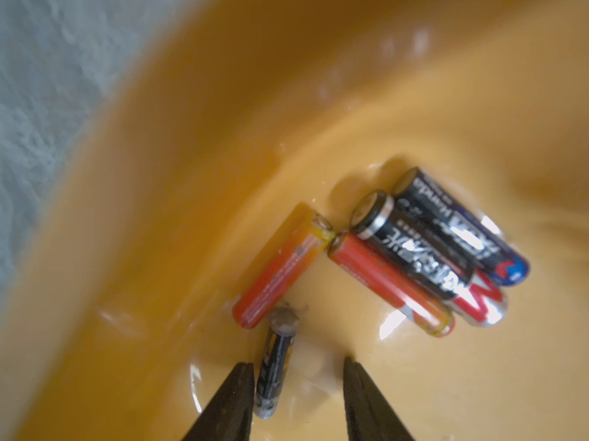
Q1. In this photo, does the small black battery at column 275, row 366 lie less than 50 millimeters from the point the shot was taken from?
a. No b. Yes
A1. a.

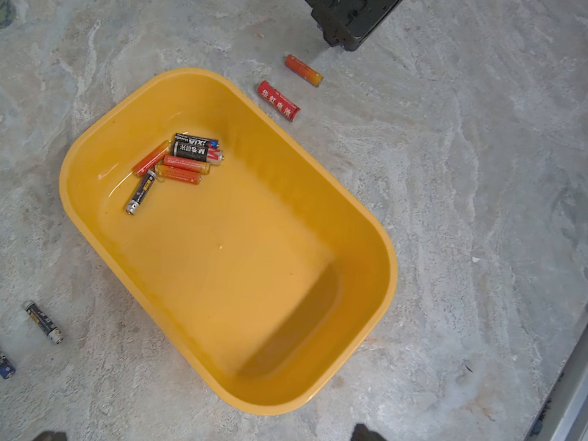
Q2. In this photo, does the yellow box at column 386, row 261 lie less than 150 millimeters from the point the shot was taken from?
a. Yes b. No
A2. b.

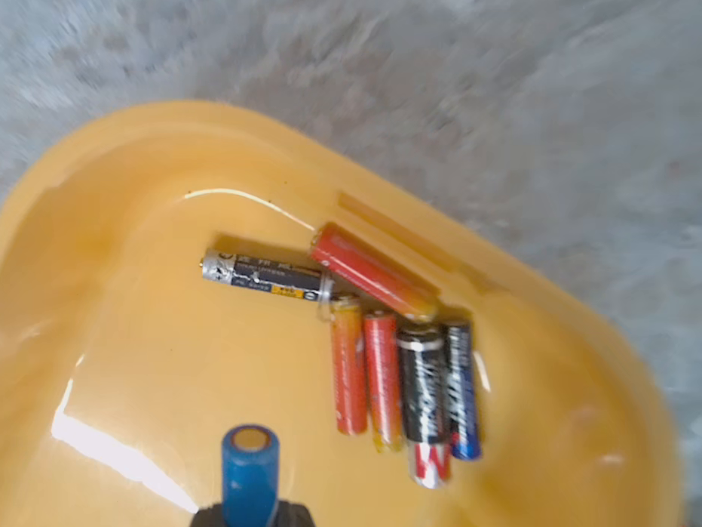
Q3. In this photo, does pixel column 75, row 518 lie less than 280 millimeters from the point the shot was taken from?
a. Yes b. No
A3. a.

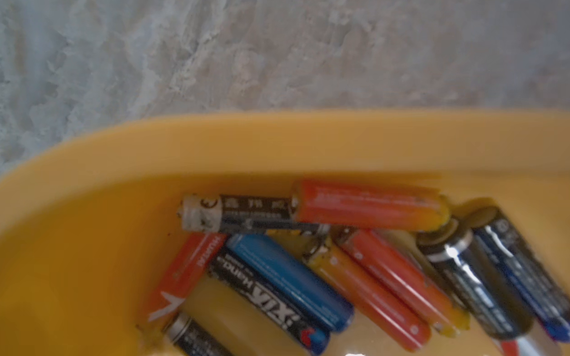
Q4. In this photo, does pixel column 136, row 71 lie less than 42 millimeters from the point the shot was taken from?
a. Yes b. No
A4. b.

